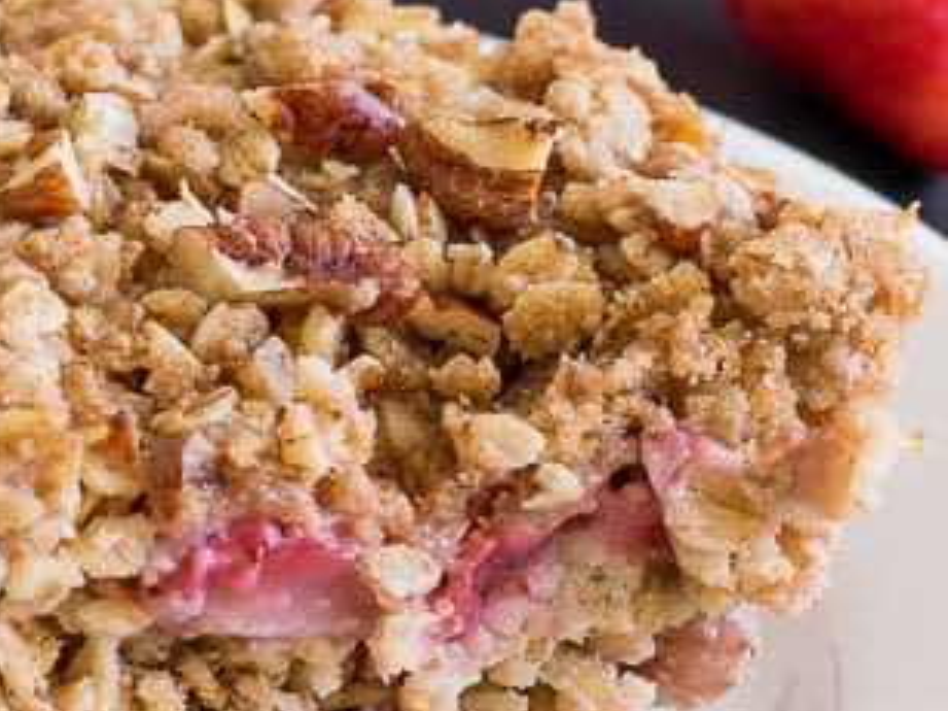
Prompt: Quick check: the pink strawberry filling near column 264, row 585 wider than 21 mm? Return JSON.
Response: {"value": false}

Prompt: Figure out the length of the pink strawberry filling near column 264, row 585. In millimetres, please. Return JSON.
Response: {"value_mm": 15}

